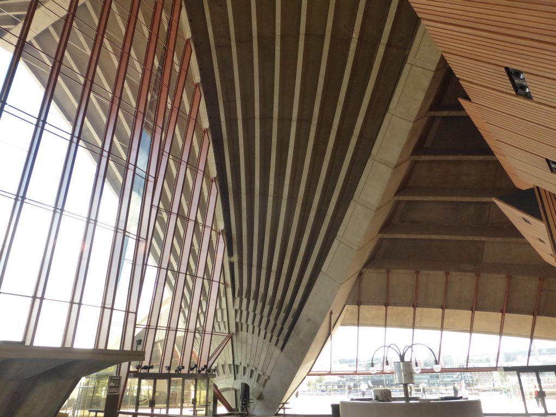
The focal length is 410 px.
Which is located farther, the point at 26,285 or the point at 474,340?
the point at 474,340

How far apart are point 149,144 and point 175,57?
16.1 ft

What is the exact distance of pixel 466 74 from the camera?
22.3 ft

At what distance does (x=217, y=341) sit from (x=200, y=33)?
14662mm

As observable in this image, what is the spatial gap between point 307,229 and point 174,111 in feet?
25.5

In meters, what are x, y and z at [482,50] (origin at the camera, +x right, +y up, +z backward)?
(2.68, 2.07, -5.43)

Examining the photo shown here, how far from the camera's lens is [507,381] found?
733 inches

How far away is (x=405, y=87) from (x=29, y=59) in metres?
11.8

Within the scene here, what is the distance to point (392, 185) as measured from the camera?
15734 millimetres

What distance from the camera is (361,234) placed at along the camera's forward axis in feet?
50.9

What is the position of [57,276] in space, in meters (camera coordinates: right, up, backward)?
(-7.03, -2.17, -13.18)

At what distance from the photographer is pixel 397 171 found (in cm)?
1542

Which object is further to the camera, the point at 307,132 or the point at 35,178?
the point at 307,132

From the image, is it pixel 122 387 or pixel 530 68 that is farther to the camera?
pixel 122 387

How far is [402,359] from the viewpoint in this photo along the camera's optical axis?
356 inches

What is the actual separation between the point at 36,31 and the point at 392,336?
2106 cm

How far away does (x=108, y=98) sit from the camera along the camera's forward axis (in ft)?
57.3

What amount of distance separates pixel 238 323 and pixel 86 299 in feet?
27.0

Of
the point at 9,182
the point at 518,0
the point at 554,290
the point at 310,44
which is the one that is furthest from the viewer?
the point at 554,290

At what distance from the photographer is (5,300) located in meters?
11.3

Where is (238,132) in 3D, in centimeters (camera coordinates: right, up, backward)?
(-170, 330, -1789)

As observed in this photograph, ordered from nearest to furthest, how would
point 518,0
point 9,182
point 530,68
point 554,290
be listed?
point 518,0, point 530,68, point 9,182, point 554,290

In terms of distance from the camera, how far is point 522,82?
5582 mm
